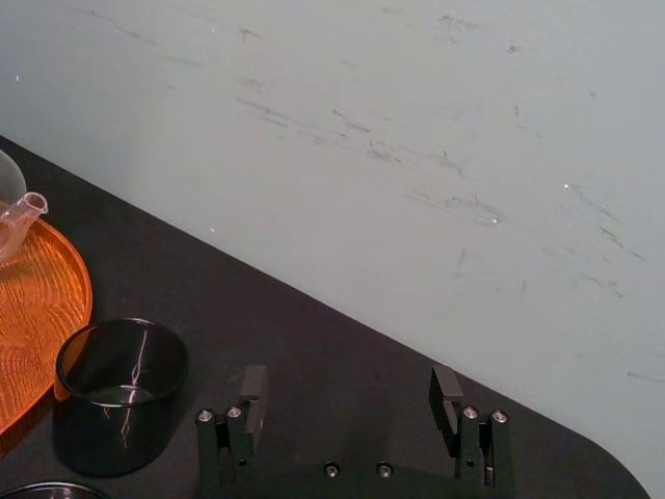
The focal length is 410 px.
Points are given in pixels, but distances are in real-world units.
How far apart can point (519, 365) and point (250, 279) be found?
0.965 feet

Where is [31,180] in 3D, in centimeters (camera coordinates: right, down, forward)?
(-34.4, -8.6, 46.1)

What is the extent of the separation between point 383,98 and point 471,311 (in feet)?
0.74

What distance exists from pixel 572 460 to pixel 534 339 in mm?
111

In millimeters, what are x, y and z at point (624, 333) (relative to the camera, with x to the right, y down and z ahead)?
(269, 72, 376)

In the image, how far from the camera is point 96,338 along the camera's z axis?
0.25 m

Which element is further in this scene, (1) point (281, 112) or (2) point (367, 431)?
(1) point (281, 112)

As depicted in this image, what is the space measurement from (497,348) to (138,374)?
1.090 ft

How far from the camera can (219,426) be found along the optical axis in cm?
14.7

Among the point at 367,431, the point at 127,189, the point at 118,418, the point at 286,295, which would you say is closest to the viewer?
the point at 118,418

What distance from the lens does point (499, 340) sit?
1.362 ft

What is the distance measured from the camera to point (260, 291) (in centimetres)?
43.0

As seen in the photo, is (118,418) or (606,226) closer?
(118,418)

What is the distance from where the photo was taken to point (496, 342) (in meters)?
0.42

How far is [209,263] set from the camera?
17.36 inches

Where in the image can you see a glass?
[121,390]

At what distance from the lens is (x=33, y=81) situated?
1.582 ft

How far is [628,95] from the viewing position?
1.028ft
